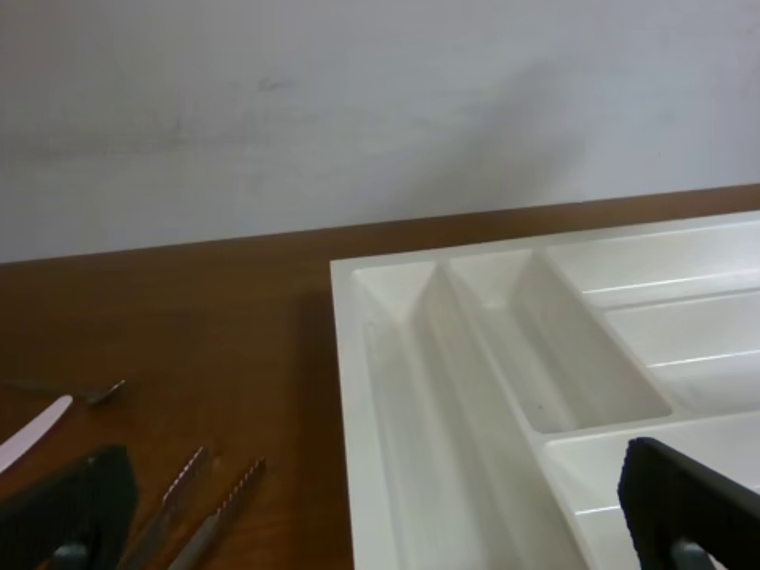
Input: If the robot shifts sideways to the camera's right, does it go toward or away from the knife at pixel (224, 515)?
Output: Away from.
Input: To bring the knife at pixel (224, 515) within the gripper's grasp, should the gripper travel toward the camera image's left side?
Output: Yes.
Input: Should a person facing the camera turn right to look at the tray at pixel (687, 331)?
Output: No.
